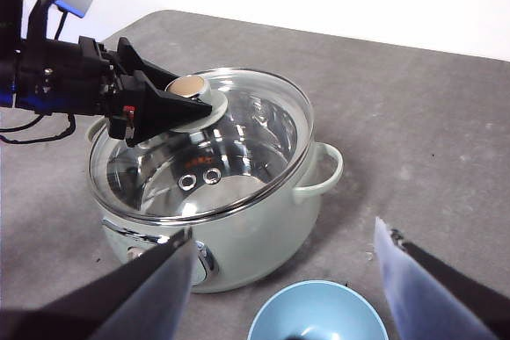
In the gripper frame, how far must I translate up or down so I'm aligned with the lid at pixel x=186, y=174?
down: 13.2 cm

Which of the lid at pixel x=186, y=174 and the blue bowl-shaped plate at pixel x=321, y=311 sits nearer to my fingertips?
blue bowl-shaped plate

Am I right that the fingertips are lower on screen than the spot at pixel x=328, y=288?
no

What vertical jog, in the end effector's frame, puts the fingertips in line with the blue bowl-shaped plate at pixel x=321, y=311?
down: 20.1 cm

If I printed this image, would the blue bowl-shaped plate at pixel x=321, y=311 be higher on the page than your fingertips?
no

